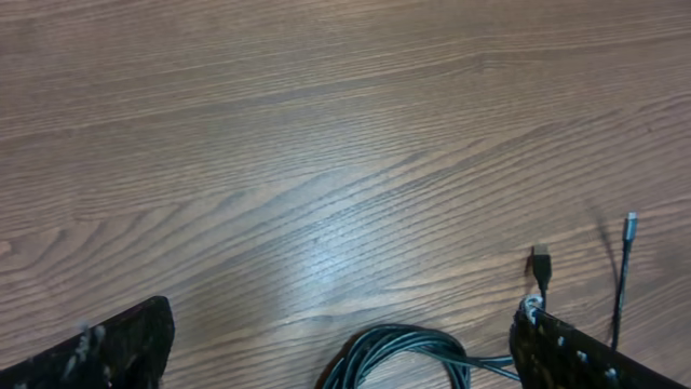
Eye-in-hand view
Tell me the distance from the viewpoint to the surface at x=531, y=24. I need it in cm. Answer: About 43.8 cm from the camera.
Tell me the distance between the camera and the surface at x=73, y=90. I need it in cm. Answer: That's 32.2 cm.
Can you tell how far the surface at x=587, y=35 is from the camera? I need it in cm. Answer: Looks like 44.9 cm.
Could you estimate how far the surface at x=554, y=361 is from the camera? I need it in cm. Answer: 7.7 cm or so.
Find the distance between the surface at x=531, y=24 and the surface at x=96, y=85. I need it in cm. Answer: 49.4 cm
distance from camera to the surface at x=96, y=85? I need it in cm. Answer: Maybe 32.6 cm.
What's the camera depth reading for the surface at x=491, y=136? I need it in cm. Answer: Maybe 38.5 cm.
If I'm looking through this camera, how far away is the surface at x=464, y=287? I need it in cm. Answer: Estimated at 33.6 cm.
